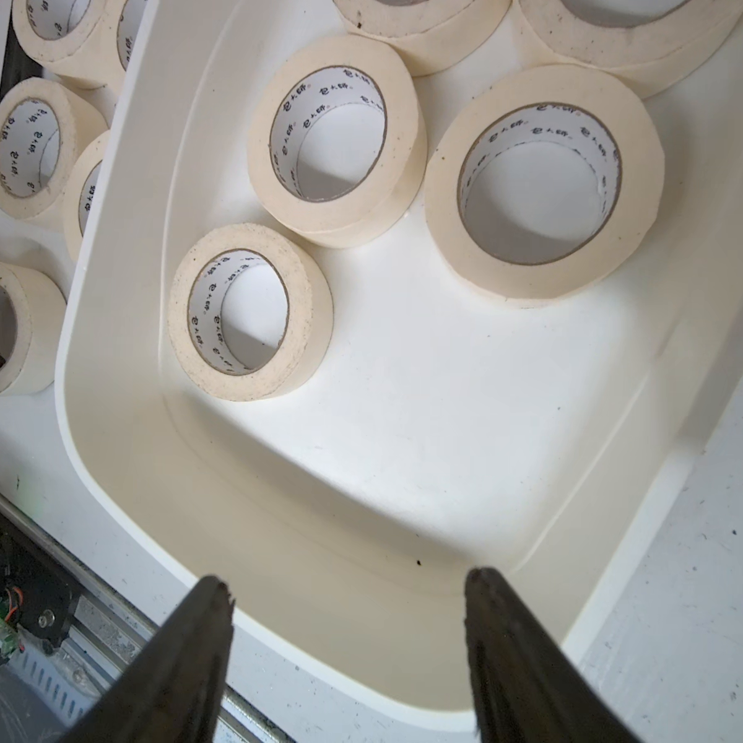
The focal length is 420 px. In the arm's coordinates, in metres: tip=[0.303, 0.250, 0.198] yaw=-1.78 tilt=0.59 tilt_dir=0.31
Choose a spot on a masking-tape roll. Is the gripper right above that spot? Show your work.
Masking-tape roll: pixel (568, 106)
Where the gripper would land: (437, 463)
Gap right in the picture ≈ 0.071 m
Gap up in the picture ≈ 0.184 m
Picture right, in the arm's axes = (cos(yaw), sin(yaw)) = (cos(-1.78), sin(-1.78)) = (-0.208, -0.978)
Picture up, in the arm's axes = (-sin(yaw), cos(yaw)) = (0.978, -0.208)
Move = gap right × picture right + gap up × picture up = 0.071 × (-0.208, -0.978) + 0.184 × (0.978, -0.208) = (0.165, -0.108) m
Goal = tip + move = (0.303, 0.250) + (0.165, -0.108) = (0.468, 0.142) m
Length of the move = √(0.165² + (-0.108)²) = 0.197 m
Lined up (within 0.02 m)? 0.197 ≥ 0.02, so no
